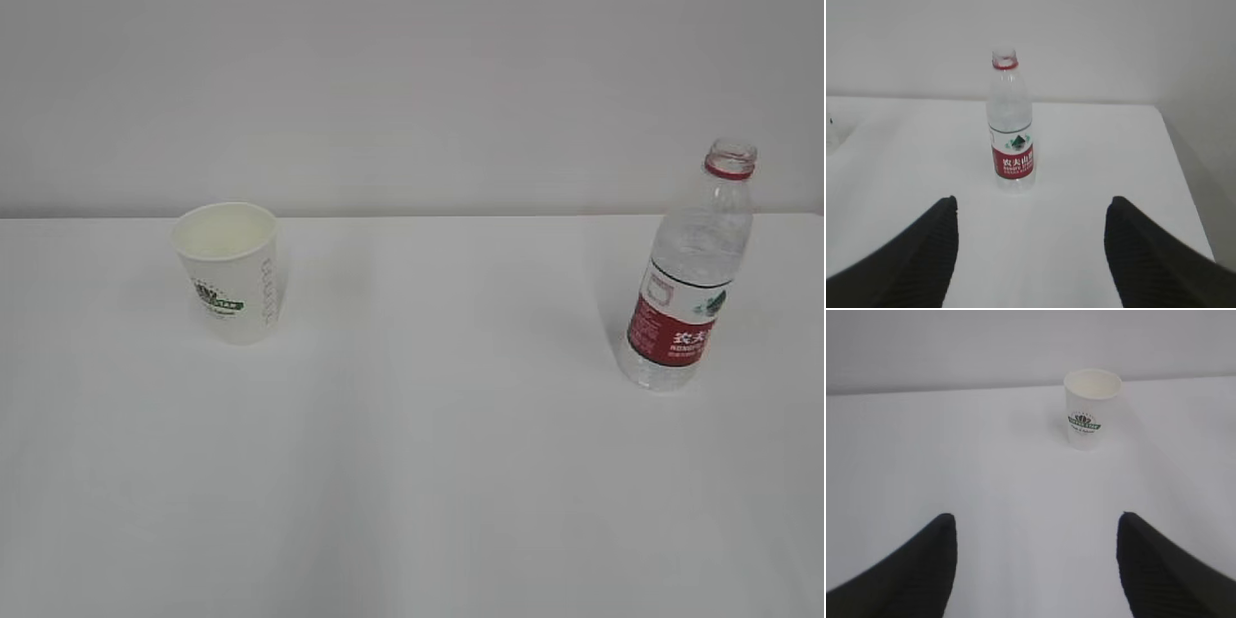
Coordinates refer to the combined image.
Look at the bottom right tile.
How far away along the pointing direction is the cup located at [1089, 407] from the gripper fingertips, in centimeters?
About 37 cm.

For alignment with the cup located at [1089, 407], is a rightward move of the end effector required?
Yes.

